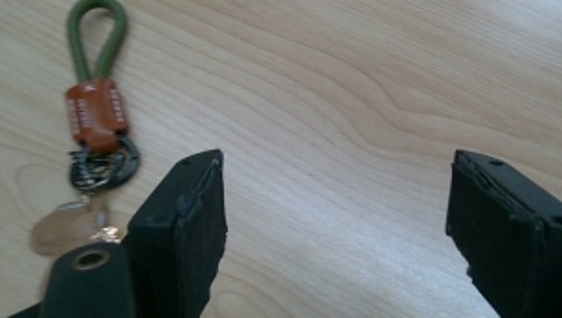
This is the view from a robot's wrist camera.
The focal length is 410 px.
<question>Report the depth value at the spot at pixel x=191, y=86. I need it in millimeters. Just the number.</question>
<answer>216</answer>
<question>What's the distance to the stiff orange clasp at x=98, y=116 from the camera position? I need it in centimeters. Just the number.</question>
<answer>20.0</answer>
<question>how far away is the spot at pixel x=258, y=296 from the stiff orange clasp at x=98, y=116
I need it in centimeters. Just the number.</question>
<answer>11.5</answer>
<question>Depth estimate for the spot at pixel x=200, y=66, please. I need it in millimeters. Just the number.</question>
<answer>222</answer>
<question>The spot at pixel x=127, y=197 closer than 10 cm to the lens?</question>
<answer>No.</answer>
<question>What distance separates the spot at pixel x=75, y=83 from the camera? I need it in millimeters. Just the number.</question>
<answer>225</answer>
